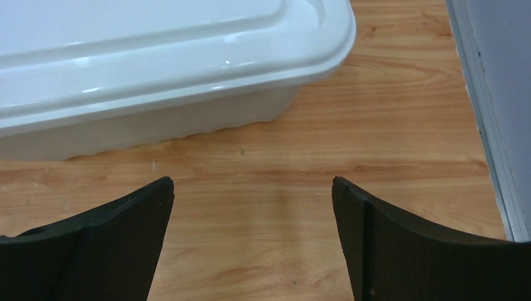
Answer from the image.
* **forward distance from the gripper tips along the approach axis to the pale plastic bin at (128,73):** 2.7 cm
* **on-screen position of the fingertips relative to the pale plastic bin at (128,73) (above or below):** below
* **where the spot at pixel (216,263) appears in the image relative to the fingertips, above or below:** below
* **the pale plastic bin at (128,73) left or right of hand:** left
